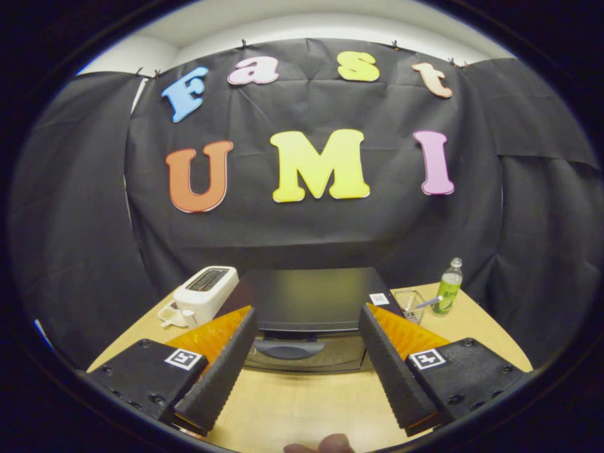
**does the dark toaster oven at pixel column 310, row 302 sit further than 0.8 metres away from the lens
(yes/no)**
no

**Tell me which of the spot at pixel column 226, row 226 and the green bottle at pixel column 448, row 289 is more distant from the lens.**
spot at pixel column 226, row 226

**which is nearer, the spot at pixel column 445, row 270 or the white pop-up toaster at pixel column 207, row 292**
white pop-up toaster at pixel column 207, row 292

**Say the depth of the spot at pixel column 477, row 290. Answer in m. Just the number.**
0.777

